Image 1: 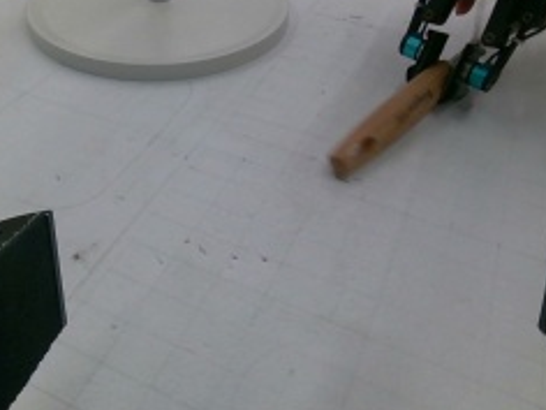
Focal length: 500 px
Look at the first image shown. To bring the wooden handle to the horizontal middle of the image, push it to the left.
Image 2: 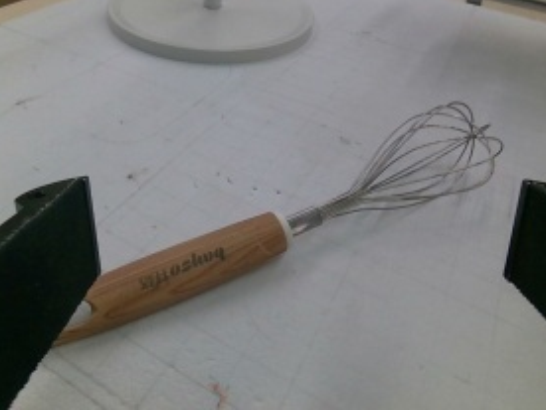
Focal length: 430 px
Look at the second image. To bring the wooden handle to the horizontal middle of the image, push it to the right.
